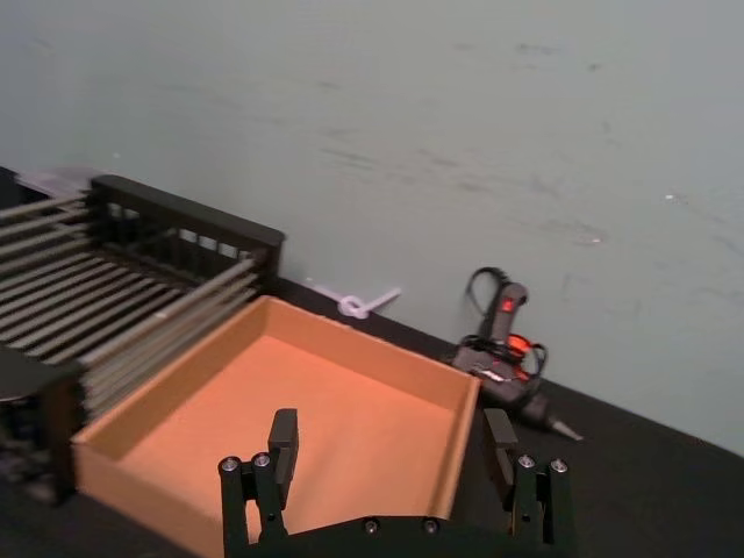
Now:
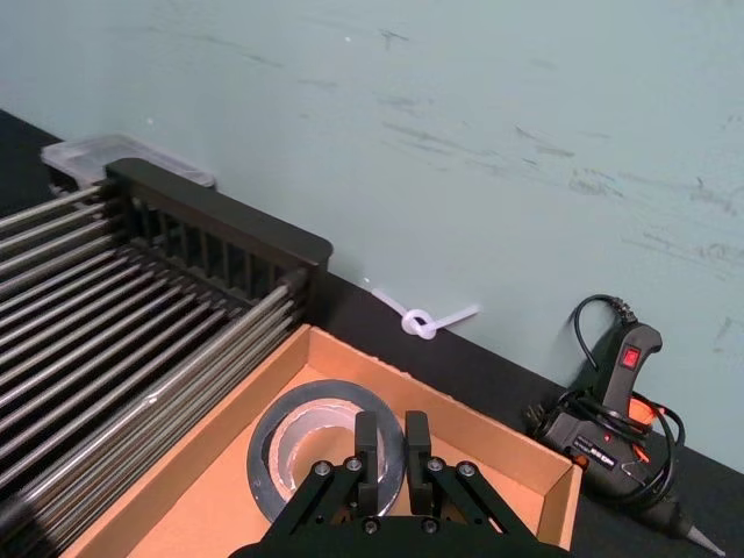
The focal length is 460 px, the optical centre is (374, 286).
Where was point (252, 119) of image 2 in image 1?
[215, 149]
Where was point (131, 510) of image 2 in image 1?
[140, 404]
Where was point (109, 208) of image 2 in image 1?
[90, 214]
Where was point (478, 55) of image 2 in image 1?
[389, 99]
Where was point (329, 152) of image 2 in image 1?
[279, 173]
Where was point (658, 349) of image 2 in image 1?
[526, 299]
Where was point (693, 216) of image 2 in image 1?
[536, 203]
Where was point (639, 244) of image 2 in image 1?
[506, 226]
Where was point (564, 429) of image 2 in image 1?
[465, 359]
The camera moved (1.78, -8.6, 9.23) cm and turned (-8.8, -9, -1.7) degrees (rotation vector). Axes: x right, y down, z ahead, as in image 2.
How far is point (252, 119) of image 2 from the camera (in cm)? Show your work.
Same point in image 1: (215, 149)
Lens distortion: small
Corrected for the turn = (215, 149) rotated by (8.8, 9, 1.7) degrees = (291, 71)
Parallax in y = 71 - 119 = -48 px
Pixels from centre = 71 - 286 = -215 px
Depth = (focal length * move down - pixels from centre * move ahead) / parallax = (460 * (-8.6) - (-215) * 9.23) / (-48) = (-3956 - (-1984.45)) / (-48) = -1971.55 / (-48) = 41.1 cm
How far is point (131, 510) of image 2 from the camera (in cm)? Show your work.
Same point in image 1: (140, 404)
Lens distortion: small
Corrected for the turn = (140, 404) rotated by (8.8, 9, 1.7) degrees = (227, 321)
Parallax in y = 321 - 510 = -189 px
Pixels from centre = 321 - 286 = 35 px
Depth = (focal length * move down - pixels from centre * move ahead) / parallax = (460 * (-8.6) - 35 * 9.23) / (-189) = (-3956 - 323.05) / (-189) = -4279.05 / (-189) = 22.6 cm
